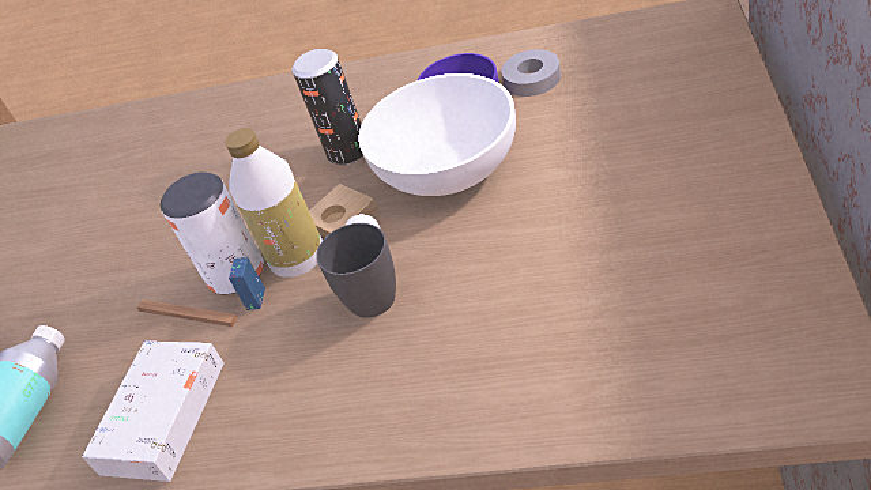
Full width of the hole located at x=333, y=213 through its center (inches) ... 1.1 in
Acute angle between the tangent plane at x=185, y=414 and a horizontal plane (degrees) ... 89 degrees
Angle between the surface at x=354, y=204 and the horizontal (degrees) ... 1 degree
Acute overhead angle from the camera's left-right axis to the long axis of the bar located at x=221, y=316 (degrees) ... 21 degrees
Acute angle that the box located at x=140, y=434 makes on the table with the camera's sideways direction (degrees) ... 78 degrees
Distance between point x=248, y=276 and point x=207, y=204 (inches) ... 3.4 in
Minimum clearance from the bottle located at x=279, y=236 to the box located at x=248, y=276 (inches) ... 0.8 in
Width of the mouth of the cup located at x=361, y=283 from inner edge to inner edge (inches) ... 2.6 in
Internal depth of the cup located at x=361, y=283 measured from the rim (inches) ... 2.6 in
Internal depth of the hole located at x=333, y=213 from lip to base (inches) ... 0.4 in
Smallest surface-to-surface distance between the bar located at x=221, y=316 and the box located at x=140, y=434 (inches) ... 1.8 in
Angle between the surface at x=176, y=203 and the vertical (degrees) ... 90 degrees
